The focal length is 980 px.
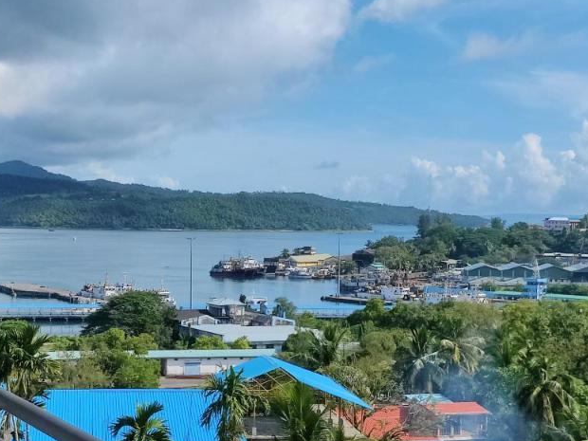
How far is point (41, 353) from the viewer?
2735 cm

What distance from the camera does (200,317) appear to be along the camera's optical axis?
7358 cm

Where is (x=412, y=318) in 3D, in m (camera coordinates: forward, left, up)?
(49.21, -5.82, -4.86)

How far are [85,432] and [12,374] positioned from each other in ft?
82.5

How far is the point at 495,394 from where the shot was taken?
38010 millimetres

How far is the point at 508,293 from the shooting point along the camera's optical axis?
76946mm

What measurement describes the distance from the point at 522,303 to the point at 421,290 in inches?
1229

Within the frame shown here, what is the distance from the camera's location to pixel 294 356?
143 feet

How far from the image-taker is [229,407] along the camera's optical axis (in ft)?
78.3

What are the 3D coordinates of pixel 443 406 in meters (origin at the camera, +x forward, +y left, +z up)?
(36.58, -5.49, -6.87)

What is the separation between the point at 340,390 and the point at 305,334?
21348 millimetres

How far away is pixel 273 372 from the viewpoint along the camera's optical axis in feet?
88.3

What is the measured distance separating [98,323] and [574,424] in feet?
128

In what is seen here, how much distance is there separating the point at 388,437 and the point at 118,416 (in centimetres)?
1141

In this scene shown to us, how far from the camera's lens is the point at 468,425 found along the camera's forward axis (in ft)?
119

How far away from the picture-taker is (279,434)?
2767 cm

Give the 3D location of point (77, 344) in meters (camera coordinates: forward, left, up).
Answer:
(46.70, 10.48, -6.01)

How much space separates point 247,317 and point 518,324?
117 feet
